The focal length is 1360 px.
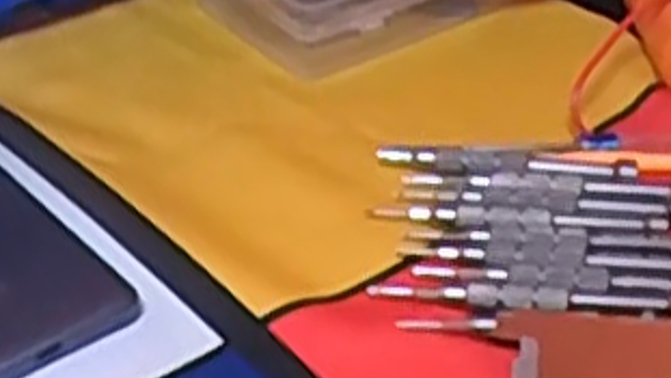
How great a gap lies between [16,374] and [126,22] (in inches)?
8.53

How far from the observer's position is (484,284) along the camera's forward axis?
440 mm

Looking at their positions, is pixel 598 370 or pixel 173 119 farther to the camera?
pixel 173 119

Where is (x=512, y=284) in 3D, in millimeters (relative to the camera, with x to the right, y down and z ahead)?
(58, 31, 440)

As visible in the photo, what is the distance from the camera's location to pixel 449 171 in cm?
49.5

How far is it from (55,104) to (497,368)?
21.1 cm

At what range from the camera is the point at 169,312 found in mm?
432

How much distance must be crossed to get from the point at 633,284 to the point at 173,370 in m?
0.15

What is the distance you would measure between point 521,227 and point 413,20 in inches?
6.15

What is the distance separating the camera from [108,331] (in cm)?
42.1

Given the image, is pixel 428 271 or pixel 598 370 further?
pixel 428 271

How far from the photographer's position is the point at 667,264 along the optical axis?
0.45 m

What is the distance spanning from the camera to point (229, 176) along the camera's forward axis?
48.7 centimetres

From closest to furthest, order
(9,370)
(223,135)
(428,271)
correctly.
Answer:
(9,370) → (428,271) → (223,135)

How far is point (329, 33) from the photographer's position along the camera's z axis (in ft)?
1.90

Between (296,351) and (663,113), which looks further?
(663,113)

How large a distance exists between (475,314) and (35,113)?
0.19 metres

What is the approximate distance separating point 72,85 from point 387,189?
138 millimetres

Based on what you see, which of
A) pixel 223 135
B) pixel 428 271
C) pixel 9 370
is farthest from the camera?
pixel 223 135

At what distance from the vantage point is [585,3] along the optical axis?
0.61 meters

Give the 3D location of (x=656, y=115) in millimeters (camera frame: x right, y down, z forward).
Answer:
(127, -29, 533)

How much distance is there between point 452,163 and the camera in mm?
497

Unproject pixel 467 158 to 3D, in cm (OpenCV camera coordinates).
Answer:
(4.8, -1.1, 49.7)
